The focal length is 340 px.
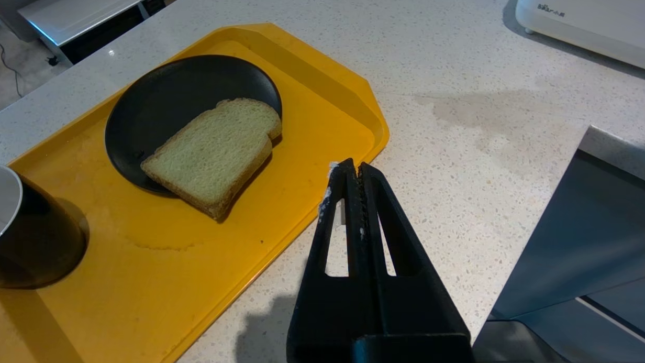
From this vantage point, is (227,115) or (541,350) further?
(541,350)

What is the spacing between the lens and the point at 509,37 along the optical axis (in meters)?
0.487

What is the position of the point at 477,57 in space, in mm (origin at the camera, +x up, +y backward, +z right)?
(173, -469, 215)

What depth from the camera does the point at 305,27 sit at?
51.5 cm

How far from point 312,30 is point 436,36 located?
0.601 ft

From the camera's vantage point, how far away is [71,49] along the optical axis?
4.783 ft

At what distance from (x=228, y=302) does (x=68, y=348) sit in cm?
14.5

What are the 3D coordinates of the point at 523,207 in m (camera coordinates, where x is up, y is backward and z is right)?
(-0.028, -0.356, 0.214)

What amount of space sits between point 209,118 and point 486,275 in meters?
0.337

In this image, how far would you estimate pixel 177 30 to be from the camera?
1.706ft

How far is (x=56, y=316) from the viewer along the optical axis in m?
0.313

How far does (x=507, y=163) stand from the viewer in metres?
0.384

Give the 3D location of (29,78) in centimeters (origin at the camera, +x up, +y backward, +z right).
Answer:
(54.5, -179.0, -155.0)

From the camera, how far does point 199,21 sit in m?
0.529

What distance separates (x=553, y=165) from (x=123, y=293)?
1.559 feet

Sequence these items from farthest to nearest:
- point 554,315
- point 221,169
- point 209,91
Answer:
point 554,315 → point 209,91 → point 221,169

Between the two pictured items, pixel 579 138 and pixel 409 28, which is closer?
pixel 579 138

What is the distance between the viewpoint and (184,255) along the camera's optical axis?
340 millimetres

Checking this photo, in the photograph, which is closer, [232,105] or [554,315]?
[232,105]

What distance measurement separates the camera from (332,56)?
48.0 centimetres

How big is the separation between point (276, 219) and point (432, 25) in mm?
377

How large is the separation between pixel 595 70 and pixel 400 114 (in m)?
0.277

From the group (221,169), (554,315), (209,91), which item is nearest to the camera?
(221,169)
